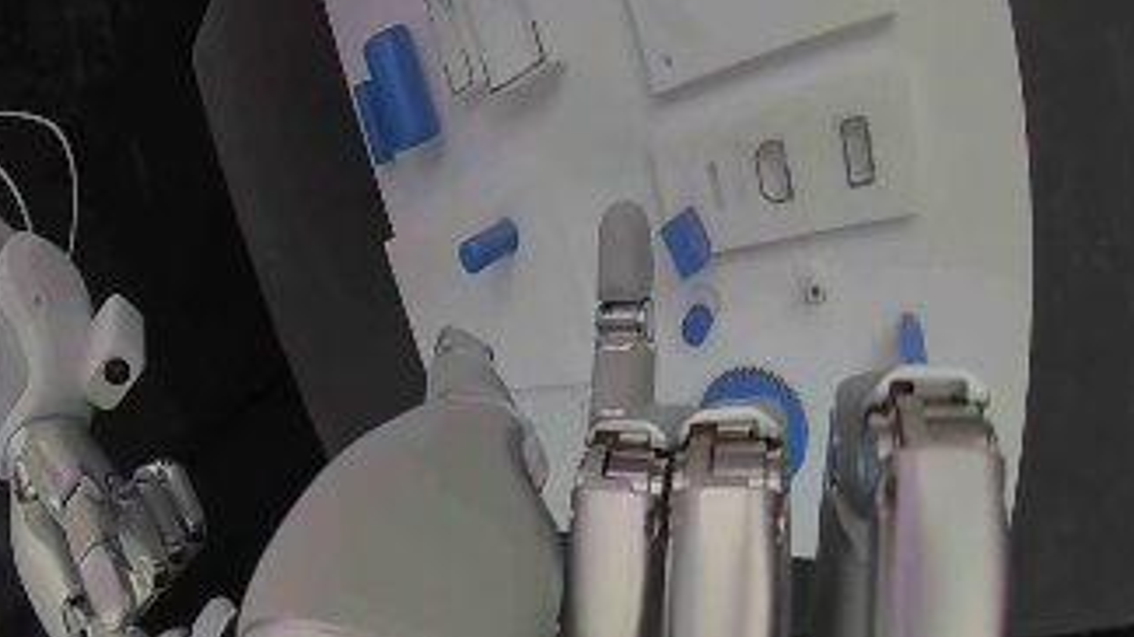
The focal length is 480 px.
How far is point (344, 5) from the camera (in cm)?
27.7
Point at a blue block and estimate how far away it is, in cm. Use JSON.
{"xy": [404, 103], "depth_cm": 25.2}
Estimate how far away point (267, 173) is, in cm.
39.3
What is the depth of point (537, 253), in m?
0.254
